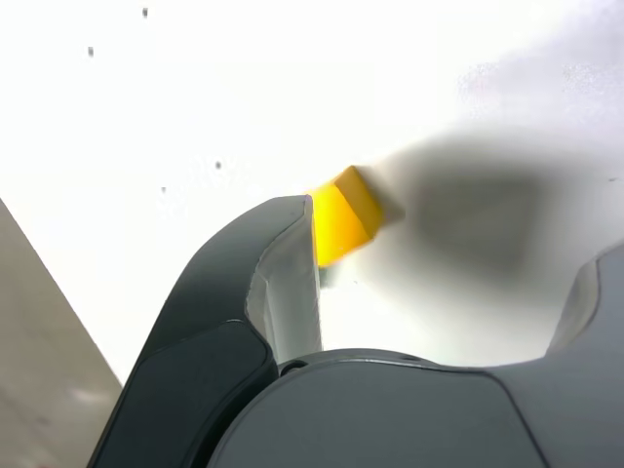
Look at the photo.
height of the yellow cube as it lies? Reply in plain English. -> It stands 41 mm high.
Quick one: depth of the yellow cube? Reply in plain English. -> It's about 215 mm away.
